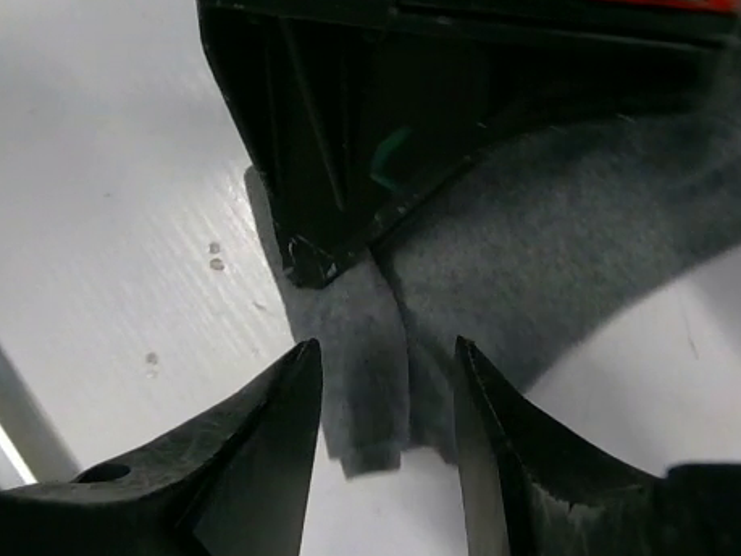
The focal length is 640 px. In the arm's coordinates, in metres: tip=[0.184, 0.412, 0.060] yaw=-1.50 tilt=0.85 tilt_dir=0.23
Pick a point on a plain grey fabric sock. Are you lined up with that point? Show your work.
Plain grey fabric sock: pixel (575, 219)
Spot straight below the gripper: (416, 334)
Error right in the picture ≈ 0.046 m
Error up in the picture ≈ 0.034 m
Picture right, in the arm's axes = (cos(yaw), sin(yaw)) = (cos(-1.50), sin(-1.50)) = (0.071, -0.997)
Picture up, in the arm's axes = (-sin(yaw), cos(yaw)) = (0.997, 0.071)
Move = error right × picture right + error up × picture up = 0.046 × (0.071, -0.997) + 0.034 × (0.997, 0.071) = (0.037, -0.043) m
Goal = tip + move = (0.184, 0.412) + (0.037, -0.043) = (0.221, 0.369) m
Length of the move = √(0.037² + (-0.043)²) = 0.057 m
Lined up (within 0.02 m)? 0.057 ≥ 0.02, so no
